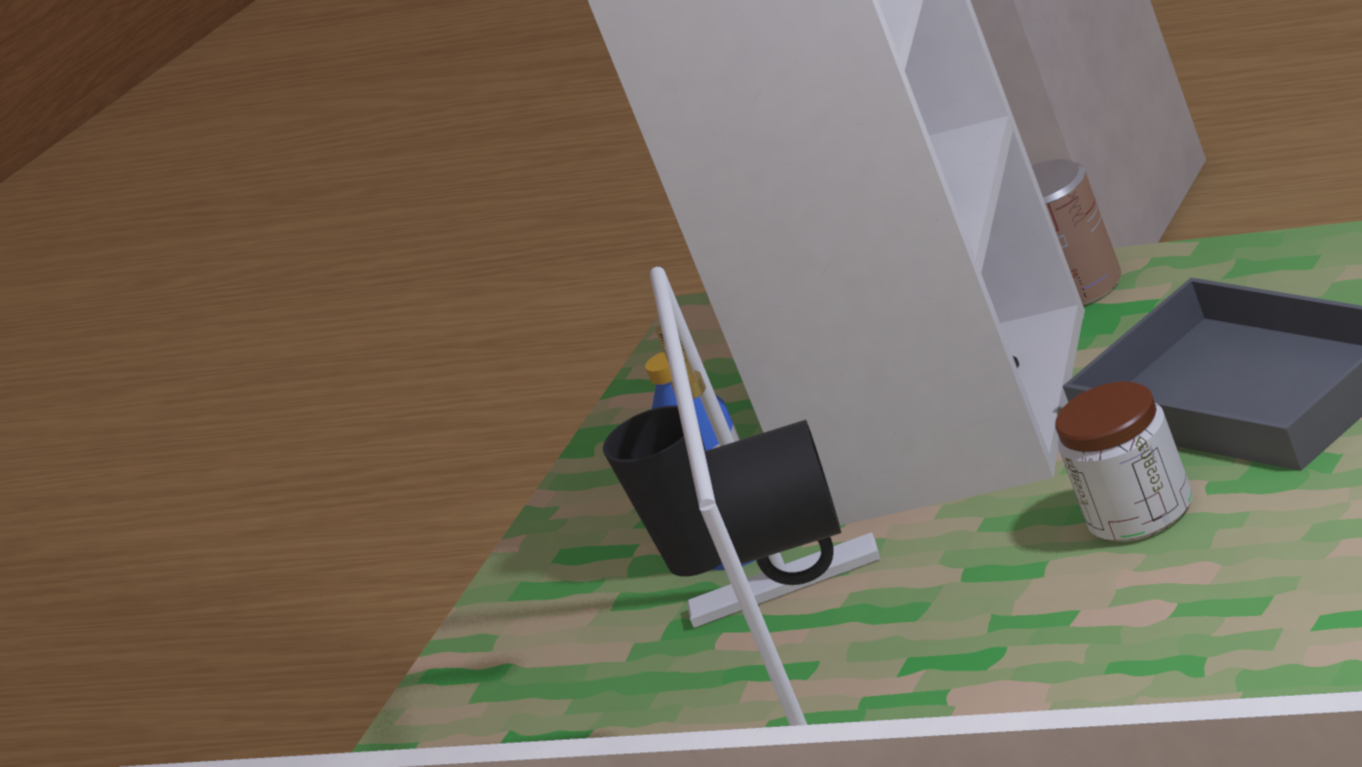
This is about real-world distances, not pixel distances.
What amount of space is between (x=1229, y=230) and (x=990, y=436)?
1.656m

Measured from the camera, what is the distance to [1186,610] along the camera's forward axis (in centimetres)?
400.8

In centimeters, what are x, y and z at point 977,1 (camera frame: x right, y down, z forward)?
(31.5, -40.7, 562.8)

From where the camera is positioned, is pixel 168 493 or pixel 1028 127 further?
pixel 168 493

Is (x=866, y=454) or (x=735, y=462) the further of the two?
(x=866, y=454)

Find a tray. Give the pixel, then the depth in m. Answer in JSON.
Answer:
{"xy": [1243, 370], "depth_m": 4.286}

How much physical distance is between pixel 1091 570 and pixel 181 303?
108.01 inches

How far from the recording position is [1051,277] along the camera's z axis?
14.598ft

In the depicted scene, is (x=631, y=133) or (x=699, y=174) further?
(x=631, y=133)

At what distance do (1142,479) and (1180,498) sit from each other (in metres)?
0.044

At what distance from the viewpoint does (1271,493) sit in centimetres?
411.2

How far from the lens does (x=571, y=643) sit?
4.298 m

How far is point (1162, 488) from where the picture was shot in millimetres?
4103

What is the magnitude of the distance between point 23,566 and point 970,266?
2.280m

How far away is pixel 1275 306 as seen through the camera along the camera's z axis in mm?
4304

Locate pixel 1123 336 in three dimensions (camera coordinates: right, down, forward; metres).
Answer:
(0.362, -0.039, 4.328)

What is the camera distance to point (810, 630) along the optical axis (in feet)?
13.719

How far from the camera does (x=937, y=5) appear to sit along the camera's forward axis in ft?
14.216

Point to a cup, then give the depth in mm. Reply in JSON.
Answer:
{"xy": [663, 488], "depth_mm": 3958}
